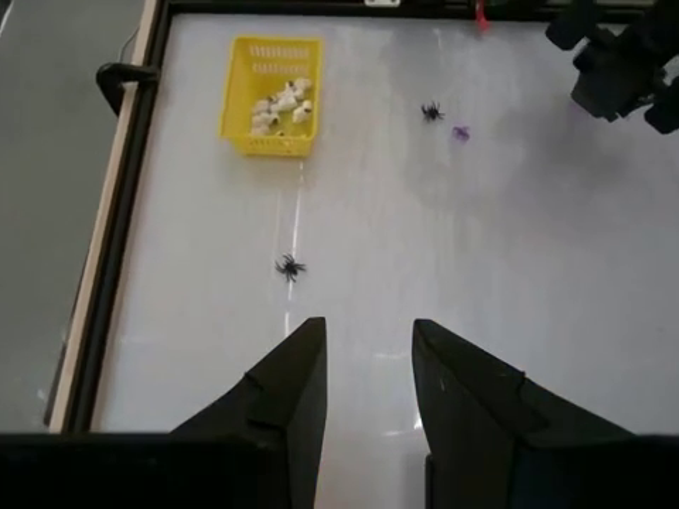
> Which of these two is further from the camera: the spot at (654,311), the spot at (416,75)? Answer in JSON.
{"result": "spot at (416,75)"}
> Could you estimate how far the spot at (586,92) is from the camera, in inches? Answer in JSON.
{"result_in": 20.2}
> How far is the spot at (665,84) from where the picture was taken, in inches? Answer in JSON.
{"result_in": 19.8}
> How far is the spot at (109,174) from where the picture was taken, in inches? Answer in JSON.
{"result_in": 21.9}
> is the spot at (552,187) further away than 50 inches from cam
Answer in JSON.
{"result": false}
> Give me the direct distance from the spot at (586,92) to the spot at (416,75). I need it in inches. Answer in JSON.
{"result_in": 8.5}
